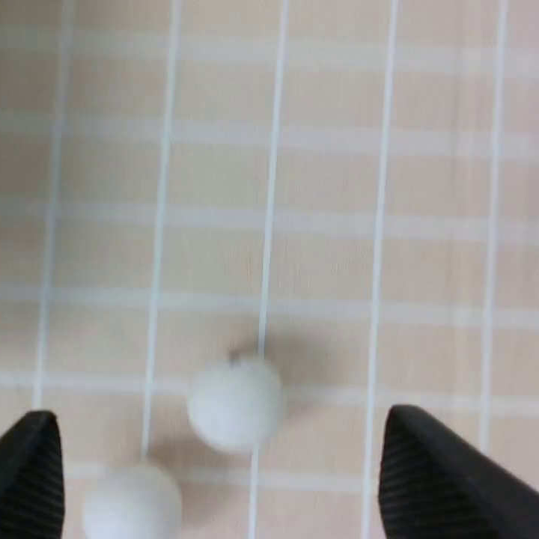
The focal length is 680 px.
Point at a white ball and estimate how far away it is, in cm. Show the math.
Pixel: (132, 502)
Endpoints: (84, 501), (181, 501)
Size in the image = 181 − 84 = 97 px
Actual size ≈ 4.1 cm
Distance = focal length × actual size / size in the image = 680 × 4.1 / 97 = 28.7 cm
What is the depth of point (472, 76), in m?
0.312
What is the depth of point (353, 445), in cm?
30.0
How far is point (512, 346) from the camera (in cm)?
30.2
